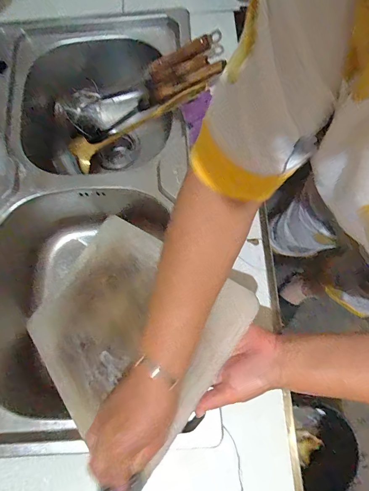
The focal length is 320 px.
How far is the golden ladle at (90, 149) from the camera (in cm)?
59.2
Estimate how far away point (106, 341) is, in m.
0.48
